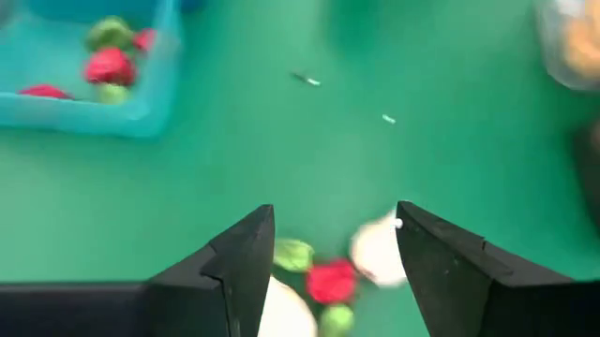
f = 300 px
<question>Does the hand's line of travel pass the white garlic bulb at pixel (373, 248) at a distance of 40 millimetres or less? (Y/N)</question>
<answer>N</answer>
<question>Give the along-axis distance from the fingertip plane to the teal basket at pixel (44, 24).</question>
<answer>214 millimetres along the approach axis.</answer>
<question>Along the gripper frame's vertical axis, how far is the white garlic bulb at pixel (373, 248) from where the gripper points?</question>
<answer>Shift 74 millimetres down.</answer>
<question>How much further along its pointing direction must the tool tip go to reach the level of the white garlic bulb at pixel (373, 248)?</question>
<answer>Close to 87 millimetres.</answer>
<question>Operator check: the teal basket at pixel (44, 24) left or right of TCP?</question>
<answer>That's left.</answer>
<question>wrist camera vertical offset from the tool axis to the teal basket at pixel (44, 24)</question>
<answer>Target offset 83 millimetres up.</answer>
